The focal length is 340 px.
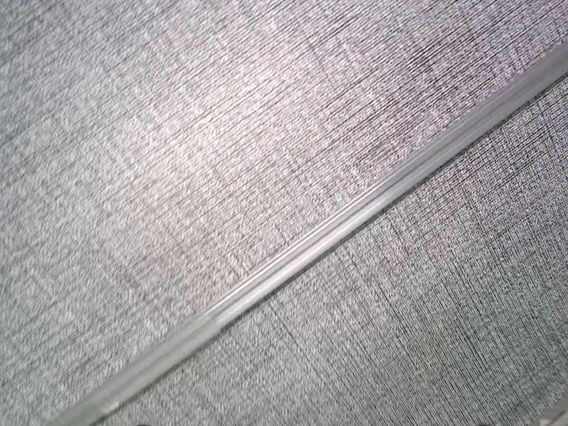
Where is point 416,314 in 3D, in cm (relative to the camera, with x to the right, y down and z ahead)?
(20.4, 14.6, 49.7)

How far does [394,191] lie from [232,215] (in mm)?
225

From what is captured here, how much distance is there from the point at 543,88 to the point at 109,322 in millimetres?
665

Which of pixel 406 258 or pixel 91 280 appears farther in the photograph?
pixel 406 258

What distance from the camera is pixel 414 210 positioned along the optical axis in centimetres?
48.8

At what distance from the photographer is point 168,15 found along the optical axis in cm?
44.0

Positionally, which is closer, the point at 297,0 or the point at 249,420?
the point at 297,0

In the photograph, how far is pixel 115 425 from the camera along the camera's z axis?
0.464 meters

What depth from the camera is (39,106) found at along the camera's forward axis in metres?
0.433

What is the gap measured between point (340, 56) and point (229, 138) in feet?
0.576

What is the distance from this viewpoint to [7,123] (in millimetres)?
430

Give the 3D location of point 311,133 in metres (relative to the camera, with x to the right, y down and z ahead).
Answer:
(0.039, -0.097, 0.465)

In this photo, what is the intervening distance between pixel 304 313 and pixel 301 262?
0.078 metres

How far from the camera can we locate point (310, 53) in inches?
17.96

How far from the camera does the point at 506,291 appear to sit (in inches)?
20.00

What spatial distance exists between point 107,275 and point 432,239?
0.456 metres

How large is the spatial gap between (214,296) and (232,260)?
52 millimetres

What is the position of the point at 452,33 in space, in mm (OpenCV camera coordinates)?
(231, -227, 474)

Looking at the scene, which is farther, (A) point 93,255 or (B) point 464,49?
(B) point 464,49

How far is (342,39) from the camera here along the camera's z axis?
0.459 metres

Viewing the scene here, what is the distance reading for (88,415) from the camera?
44.8 cm
